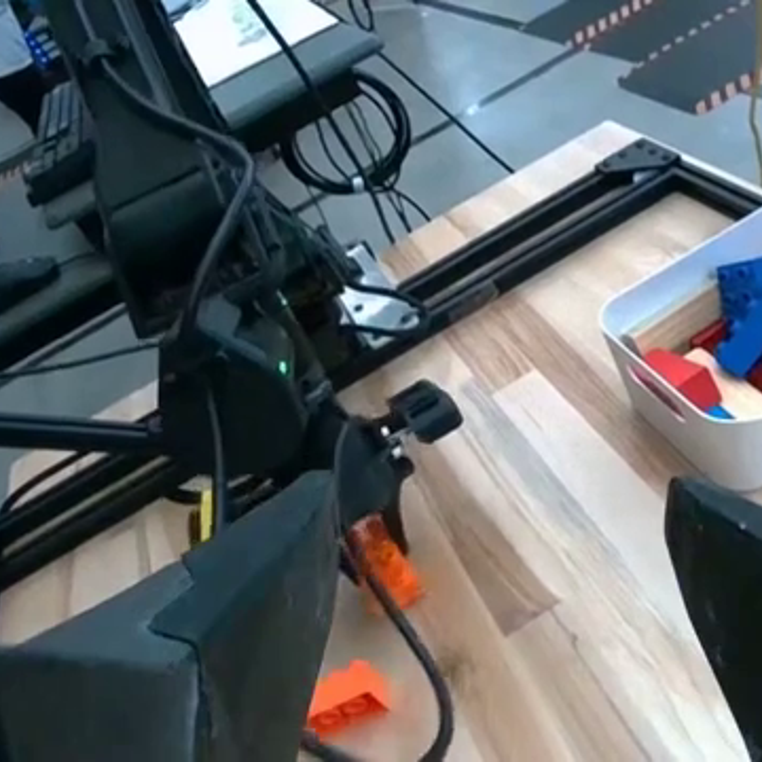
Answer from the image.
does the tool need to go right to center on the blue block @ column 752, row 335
yes

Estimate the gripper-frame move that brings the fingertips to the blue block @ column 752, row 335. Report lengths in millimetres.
Move the gripper 184 mm right, 67 mm down and 322 mm forward.

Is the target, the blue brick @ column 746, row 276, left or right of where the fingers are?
right

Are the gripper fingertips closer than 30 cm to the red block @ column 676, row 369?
no

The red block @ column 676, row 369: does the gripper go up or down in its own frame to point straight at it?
In the end effector's frame, the vertical direction toward the red block @ column 676, row 369 is down.

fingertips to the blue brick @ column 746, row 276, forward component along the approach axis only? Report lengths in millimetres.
368 mm or so.

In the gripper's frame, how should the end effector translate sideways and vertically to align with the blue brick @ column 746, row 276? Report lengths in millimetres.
To line the gripper up with the blue brick @ column 746, row 276 in its own frame, it should move 195 mm right and 38 mm down.

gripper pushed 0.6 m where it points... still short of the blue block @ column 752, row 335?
no

